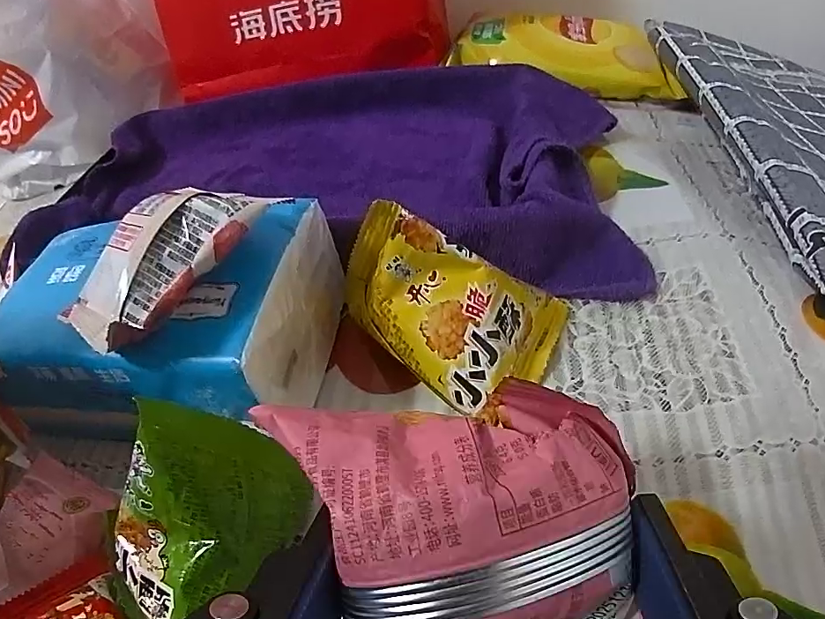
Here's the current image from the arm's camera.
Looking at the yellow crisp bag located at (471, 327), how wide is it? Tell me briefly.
Just about 4.3 cm.
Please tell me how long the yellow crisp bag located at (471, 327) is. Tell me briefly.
8.1 cm.
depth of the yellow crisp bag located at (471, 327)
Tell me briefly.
Roughly 17.8 cm from the viewpoint.
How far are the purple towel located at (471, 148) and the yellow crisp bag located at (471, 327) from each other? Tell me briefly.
roughly 17.5 cm
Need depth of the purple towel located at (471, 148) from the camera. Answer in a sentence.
I'd say 30.7 cm.
